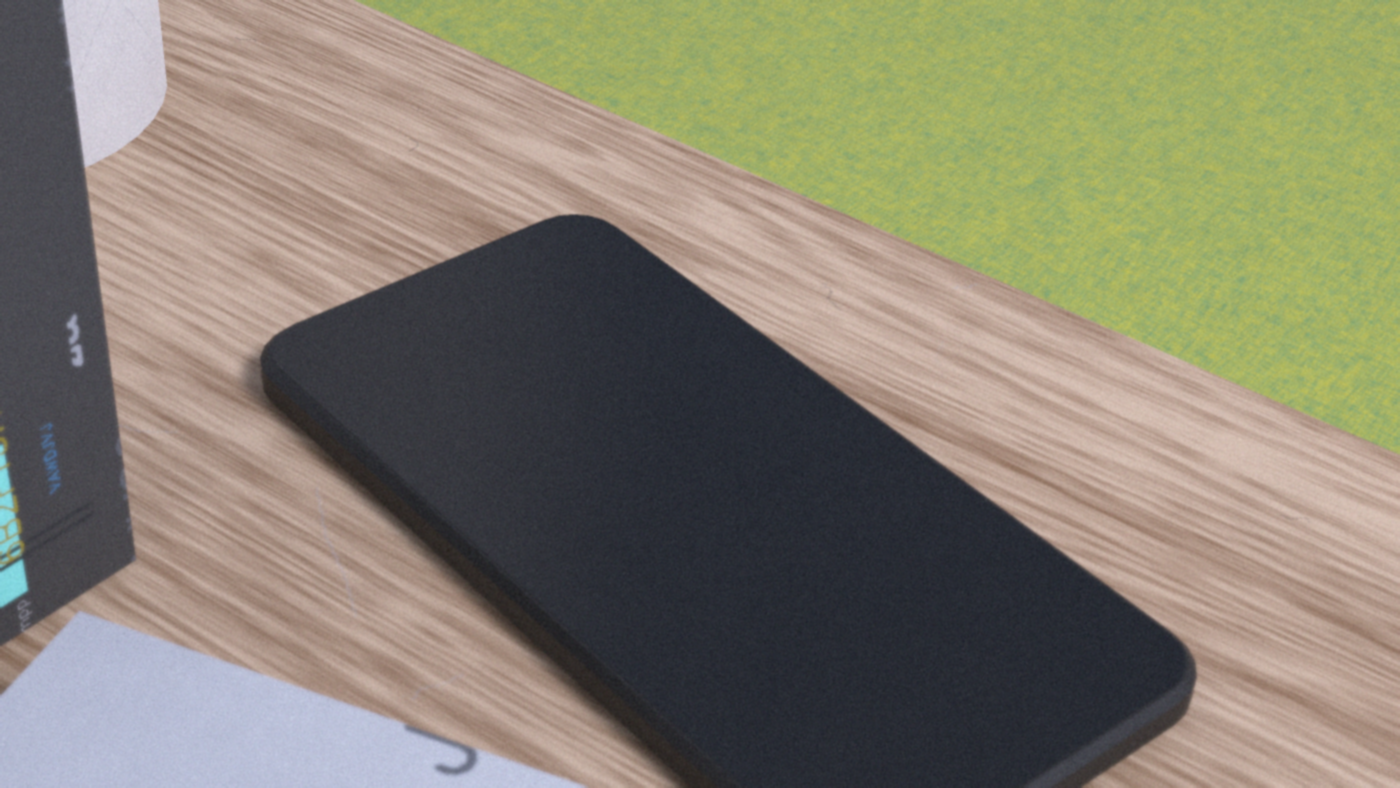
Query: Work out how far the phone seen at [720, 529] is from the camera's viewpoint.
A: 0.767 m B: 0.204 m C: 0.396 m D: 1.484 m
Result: C: 0.396 m
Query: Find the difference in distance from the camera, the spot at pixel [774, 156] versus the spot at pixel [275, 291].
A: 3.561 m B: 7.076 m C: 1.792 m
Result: C: 1.792 m
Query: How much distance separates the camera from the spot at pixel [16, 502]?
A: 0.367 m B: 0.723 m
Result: A: 0.367 m
